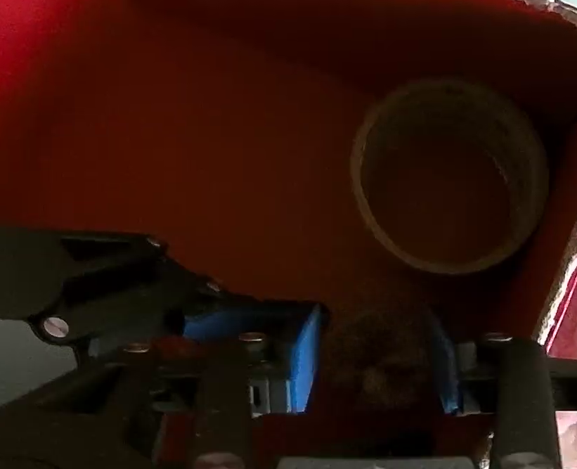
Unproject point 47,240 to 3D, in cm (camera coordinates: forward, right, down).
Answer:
(15.3, -7.6, 0.3)

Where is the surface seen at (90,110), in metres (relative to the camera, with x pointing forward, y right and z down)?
(0.316, -0.131, -0.076)

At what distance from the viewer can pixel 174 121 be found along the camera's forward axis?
0.30 meters

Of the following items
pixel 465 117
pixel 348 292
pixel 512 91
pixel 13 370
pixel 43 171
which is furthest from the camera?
pixel 43 171

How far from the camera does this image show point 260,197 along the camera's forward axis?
0.913 ft

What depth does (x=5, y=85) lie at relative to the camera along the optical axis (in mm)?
269

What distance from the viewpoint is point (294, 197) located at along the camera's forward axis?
0.27m

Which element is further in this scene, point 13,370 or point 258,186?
point 258,186

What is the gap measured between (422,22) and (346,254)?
122 mm

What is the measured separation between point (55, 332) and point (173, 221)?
165 millimetres

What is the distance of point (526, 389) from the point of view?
0.07 metres

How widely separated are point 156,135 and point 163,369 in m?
0.23

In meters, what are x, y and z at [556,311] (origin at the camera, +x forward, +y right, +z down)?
(0.118, 0.067, 0.021)

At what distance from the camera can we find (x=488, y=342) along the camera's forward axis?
0.10 metres

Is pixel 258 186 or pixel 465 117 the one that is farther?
pixel 258 186

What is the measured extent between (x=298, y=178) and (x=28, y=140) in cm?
17.9

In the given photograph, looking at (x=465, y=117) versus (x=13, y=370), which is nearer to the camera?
(x=13, y=370)

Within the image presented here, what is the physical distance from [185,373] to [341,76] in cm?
21.1

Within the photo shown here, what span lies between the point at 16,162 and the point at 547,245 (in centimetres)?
30.4

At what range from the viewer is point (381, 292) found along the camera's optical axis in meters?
0.25

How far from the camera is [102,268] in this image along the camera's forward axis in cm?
15.7

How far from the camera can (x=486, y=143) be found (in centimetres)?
24.0

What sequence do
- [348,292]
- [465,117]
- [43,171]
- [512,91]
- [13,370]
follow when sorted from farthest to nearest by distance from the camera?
[43,171], [348,292], [465,117], [512,91], [13,370]
